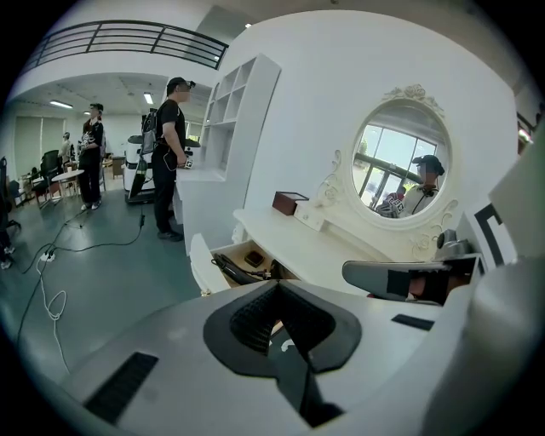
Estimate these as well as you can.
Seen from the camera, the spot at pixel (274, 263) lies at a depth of 46.5 centimeters.
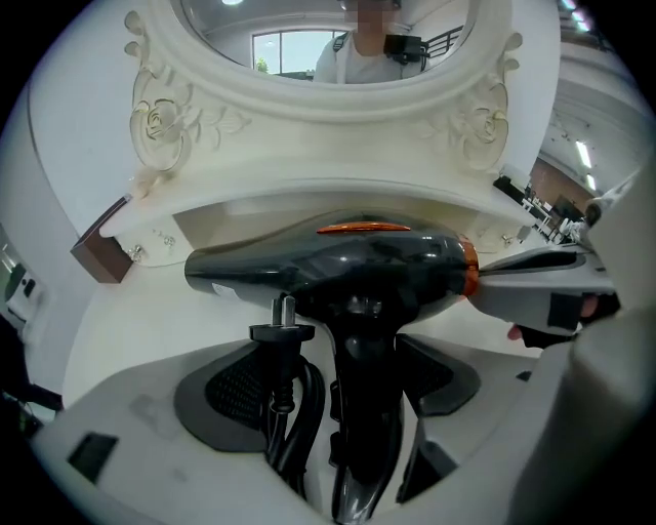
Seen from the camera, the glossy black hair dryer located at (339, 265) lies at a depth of 7.9 centimeters.
